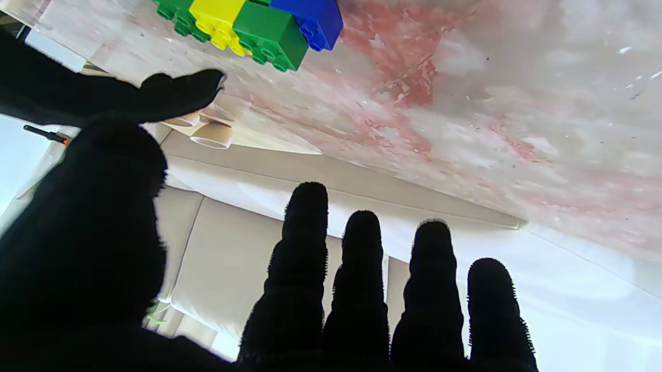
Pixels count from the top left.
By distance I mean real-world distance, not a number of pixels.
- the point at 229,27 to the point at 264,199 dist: 0.444 meters
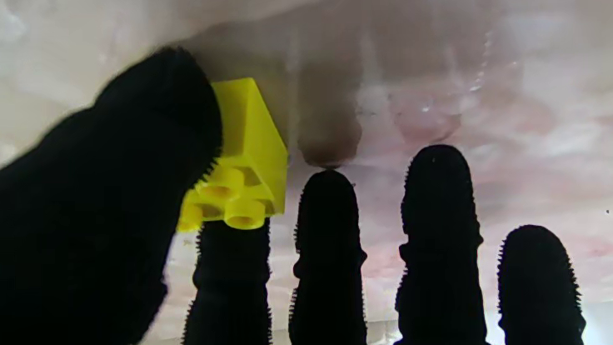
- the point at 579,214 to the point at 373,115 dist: 0.108 meters
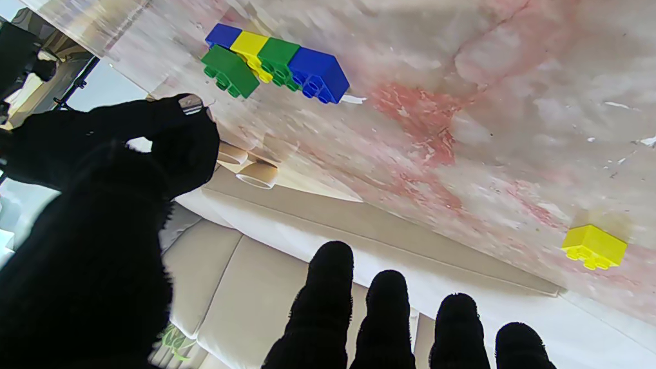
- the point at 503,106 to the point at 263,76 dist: 0.180 meters
